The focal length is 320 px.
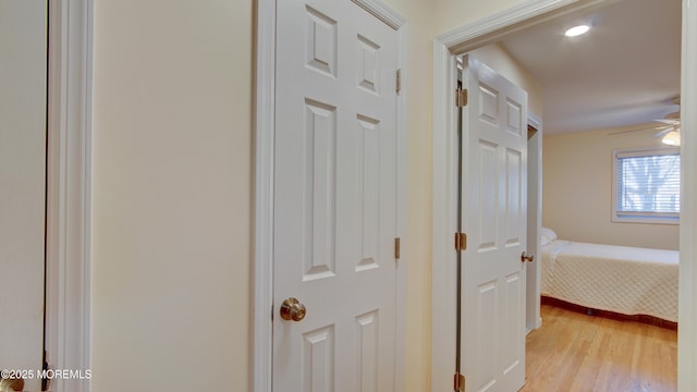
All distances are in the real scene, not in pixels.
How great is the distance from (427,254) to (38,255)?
56.9 inches

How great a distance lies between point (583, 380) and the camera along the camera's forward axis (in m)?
2.35

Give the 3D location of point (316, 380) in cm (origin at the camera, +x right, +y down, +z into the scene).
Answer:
(-11, 63, 110)

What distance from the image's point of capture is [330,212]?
3.77ft

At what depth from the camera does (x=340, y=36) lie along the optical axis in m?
1.18

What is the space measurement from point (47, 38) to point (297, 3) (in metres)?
0.67

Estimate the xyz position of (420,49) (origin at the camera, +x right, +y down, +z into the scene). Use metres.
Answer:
(0.36, -0.73, 1.60)

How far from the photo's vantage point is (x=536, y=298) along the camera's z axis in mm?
3182

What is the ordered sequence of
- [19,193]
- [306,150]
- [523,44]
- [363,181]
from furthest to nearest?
1. [523,44]
2. [363,181]
3. [306,150]
4. [19,193]

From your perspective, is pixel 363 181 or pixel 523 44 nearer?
pixel 363 181

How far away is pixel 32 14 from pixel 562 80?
374 centimetres

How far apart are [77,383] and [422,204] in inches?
53.9

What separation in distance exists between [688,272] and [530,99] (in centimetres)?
239

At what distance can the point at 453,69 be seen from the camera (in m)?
1.65

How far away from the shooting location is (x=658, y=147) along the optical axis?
184 inches

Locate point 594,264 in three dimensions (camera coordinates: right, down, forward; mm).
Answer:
(2704, 749, 3527)

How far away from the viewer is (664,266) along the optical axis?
3.18 meters

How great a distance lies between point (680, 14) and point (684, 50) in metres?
1.60

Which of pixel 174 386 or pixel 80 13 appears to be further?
pixel 174 386

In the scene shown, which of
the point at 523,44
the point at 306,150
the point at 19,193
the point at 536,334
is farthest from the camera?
the point at 536,334

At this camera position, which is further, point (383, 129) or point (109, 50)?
point (383, 129)

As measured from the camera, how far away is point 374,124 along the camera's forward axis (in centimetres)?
132

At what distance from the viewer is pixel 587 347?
287 centimetres
